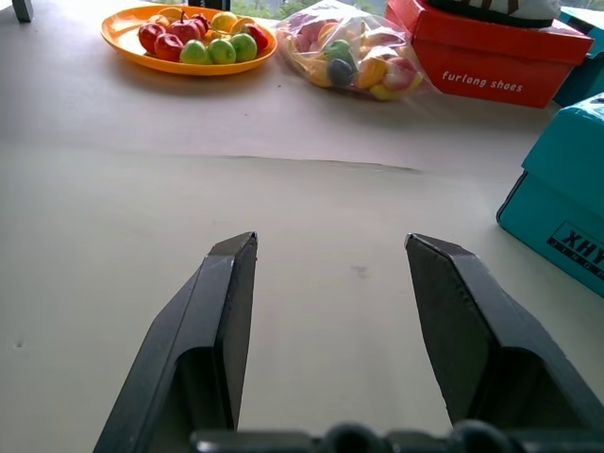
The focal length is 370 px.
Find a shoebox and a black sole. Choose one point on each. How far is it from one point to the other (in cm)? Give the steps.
Shoebox: at (460, 71), depth ≈ 42.9 cm
Black sole: at (506, 19), depth ≈ 40.8 cm
Offset across the image ≈ 6.5 cm
Depth offset = 42.9 - 40.8 = 2.1 cm
Total distance = √(offset across the image² + depth offset²) = √(6.5² + 2.1²) = 6.8 cm
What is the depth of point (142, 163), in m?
0.256
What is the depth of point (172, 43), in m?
0.356
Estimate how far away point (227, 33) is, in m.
0.433
